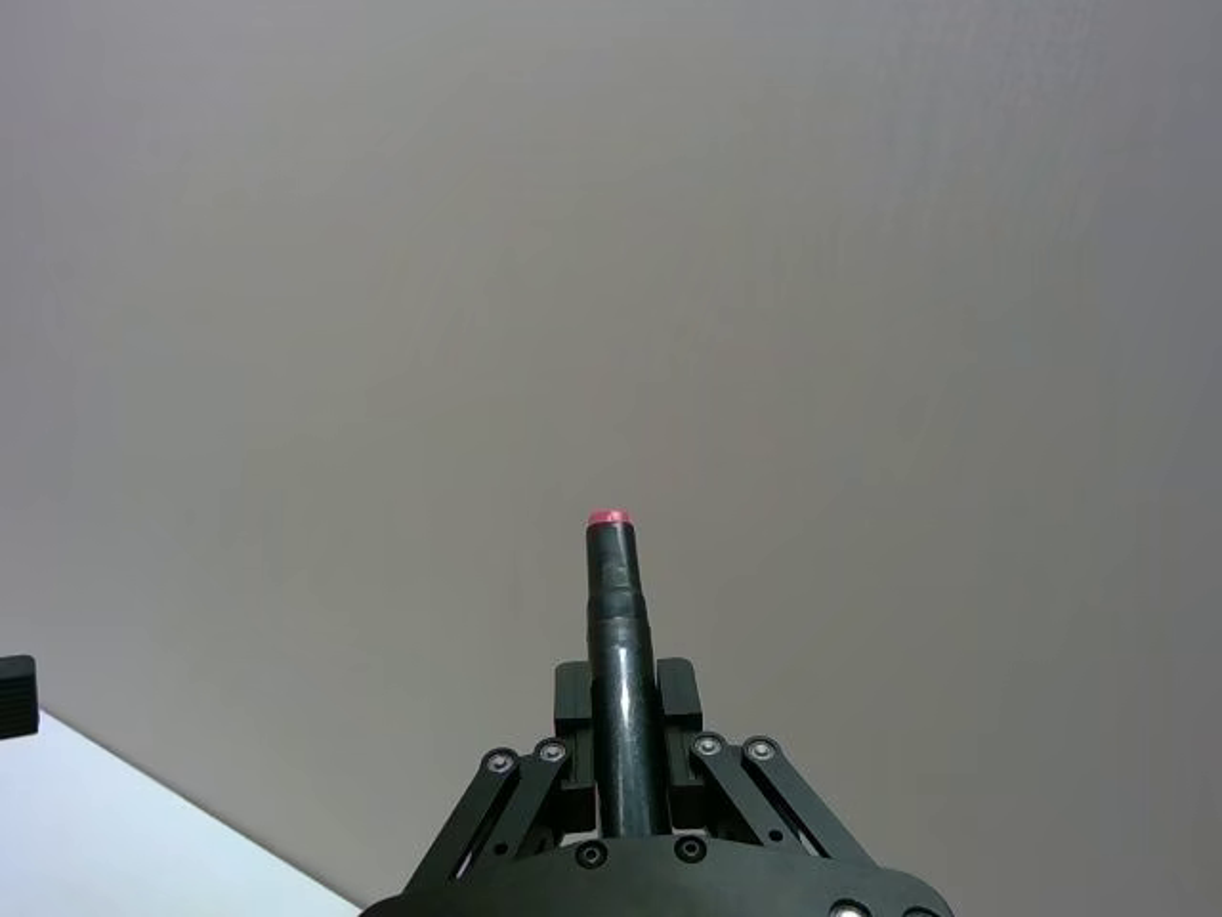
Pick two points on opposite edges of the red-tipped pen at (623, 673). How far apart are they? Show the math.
True size: about 1.3 cm
Edges: (590, 676), (655, 672)
Size in the image = sqrt((655 - 590)^2 + (676 - 672)^2) = 65 px
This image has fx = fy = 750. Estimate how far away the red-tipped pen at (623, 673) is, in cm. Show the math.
Depth = focal length * true size / size in the image = 750 * 1.3 / 65 = 15.0 cm
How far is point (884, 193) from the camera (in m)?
0.243
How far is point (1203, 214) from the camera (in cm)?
20.7
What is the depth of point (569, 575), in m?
0.309
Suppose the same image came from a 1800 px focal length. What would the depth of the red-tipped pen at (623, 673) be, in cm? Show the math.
Depth = focal length * true size / size in the image = 1800 * 1.3 / 65 = 36.0 cm
